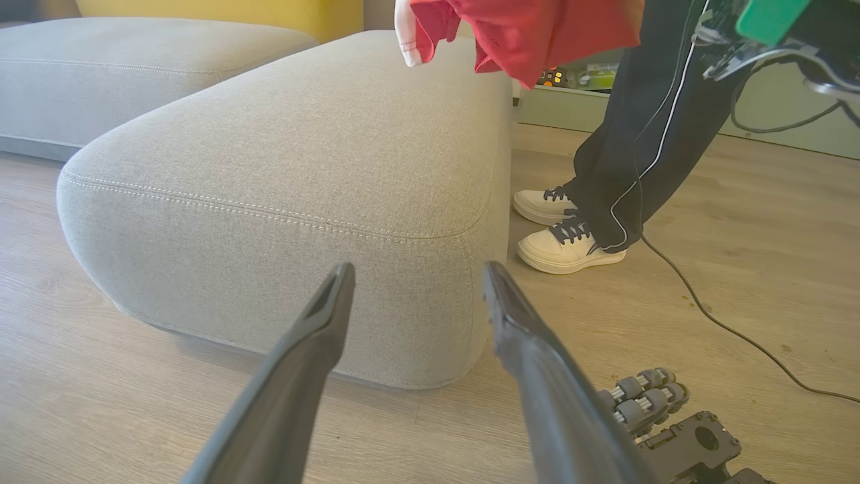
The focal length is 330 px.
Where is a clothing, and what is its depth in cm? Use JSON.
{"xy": [601, 190], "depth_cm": 71.1}
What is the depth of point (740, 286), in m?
0.803
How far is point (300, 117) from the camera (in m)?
0.431
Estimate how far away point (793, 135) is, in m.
1.519
